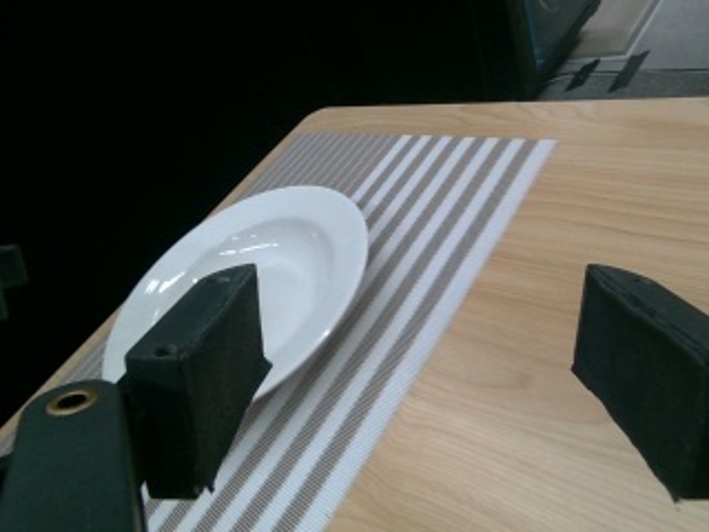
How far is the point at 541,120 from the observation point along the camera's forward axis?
38.2 centimetres

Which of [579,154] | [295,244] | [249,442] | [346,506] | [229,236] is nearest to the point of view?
[346,506]

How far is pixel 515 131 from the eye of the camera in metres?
0.386

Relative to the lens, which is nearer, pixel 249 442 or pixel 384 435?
pixel 384 435

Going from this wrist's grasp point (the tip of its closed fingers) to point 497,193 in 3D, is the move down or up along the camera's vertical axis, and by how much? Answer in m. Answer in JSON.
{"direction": "up", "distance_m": 0.059}

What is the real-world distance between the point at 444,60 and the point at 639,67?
67.7 centimetres

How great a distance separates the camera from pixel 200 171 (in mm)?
1131

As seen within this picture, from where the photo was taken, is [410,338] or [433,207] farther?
[433,207]

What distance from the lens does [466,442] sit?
234 mm

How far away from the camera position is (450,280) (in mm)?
309

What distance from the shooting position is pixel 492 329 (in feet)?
0.889

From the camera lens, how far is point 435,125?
0.445 metres

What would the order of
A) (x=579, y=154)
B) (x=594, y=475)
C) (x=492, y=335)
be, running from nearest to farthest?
1. (x=594, y=475)
2. (x=492, y=335)
3. (x=579, y=154)

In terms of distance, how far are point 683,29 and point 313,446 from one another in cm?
185.1

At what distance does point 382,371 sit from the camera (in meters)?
0.284

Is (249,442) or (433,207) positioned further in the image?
(433,207)

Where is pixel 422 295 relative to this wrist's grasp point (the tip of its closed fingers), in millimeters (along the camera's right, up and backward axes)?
(29, -13, -198)

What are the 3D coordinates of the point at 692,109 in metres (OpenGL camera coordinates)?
(0.234, 0.109, -0.320)

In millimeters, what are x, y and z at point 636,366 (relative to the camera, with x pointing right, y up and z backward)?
(48, -17, -79)

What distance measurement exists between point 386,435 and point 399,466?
19mm

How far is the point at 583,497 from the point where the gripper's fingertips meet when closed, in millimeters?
148

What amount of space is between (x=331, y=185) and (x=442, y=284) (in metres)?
0.181

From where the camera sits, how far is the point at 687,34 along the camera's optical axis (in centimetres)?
147.0

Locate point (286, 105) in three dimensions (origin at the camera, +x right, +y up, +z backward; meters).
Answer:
(-0.174, 0.418, -1.261)

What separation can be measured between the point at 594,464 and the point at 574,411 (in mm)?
26

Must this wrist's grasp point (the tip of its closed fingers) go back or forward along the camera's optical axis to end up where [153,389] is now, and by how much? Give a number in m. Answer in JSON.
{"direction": "back", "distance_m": 0.043}

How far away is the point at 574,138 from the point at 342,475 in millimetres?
284
